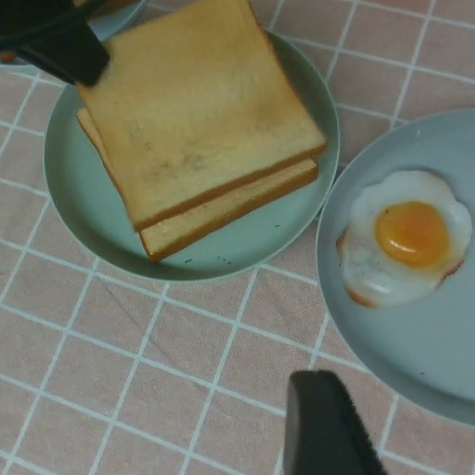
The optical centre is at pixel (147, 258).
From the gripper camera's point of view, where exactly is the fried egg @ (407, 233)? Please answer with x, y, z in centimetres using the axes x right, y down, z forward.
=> (15.0, -1.4, 39.3)
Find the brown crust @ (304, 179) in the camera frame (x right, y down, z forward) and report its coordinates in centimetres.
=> (9.5, -4.8, 41.3)
